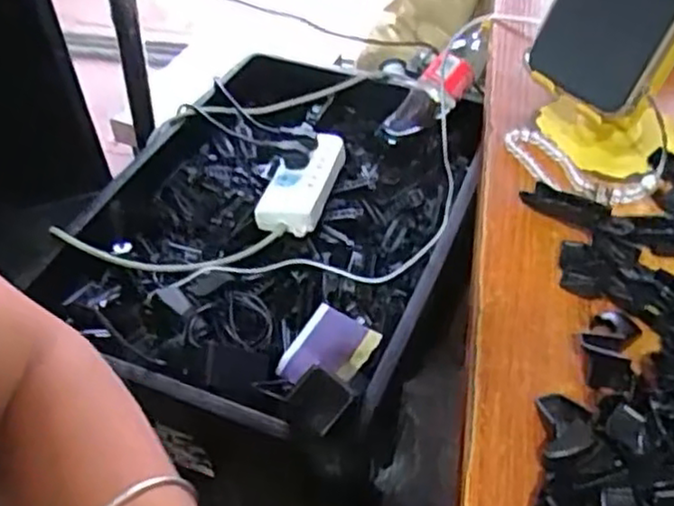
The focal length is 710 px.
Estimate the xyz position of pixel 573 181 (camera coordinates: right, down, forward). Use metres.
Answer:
(0.144, -0.044, 0.432)

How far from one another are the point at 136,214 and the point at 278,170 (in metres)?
0.19

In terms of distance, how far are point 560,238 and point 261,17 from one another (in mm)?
1500

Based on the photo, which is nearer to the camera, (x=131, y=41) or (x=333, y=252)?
(x=333, y=252)

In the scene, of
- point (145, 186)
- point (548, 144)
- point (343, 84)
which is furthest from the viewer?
point (343, 84)

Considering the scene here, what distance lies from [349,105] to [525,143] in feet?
2.10

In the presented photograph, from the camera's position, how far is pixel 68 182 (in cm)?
99.0

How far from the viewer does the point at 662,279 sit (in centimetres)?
36.9

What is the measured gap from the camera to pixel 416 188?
0.92 meters

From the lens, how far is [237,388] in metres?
0.68

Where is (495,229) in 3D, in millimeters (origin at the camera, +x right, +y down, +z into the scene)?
(92, -13, 414)

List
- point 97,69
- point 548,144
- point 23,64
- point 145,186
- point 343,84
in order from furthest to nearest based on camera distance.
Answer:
point 97,69 → point 343,84 → point 145,186 → point 23,64 → point 548,144

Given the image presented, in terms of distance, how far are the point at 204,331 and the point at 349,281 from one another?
17.5cm

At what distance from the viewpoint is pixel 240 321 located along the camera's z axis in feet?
2.55

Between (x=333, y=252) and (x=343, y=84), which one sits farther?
(x=343, y=84)

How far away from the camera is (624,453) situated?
28.6 centimetres

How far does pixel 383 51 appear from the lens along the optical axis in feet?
5.02

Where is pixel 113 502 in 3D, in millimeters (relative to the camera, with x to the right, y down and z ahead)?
(-84, 94, 267)

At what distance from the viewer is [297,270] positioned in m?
0.85

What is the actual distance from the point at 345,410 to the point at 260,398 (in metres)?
0.11

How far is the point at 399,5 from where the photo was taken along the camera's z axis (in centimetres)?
149.5

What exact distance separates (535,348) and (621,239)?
87mm

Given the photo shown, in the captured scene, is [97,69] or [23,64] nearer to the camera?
[23,64]
